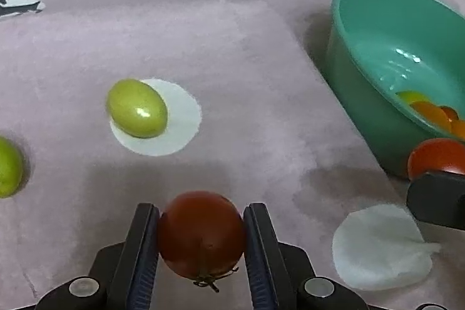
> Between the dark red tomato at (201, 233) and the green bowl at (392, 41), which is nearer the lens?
Pretty sure it's the dark red tomato.
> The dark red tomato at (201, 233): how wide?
2.6 cm
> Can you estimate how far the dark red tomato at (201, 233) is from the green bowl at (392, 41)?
About 34.9 cm apart.
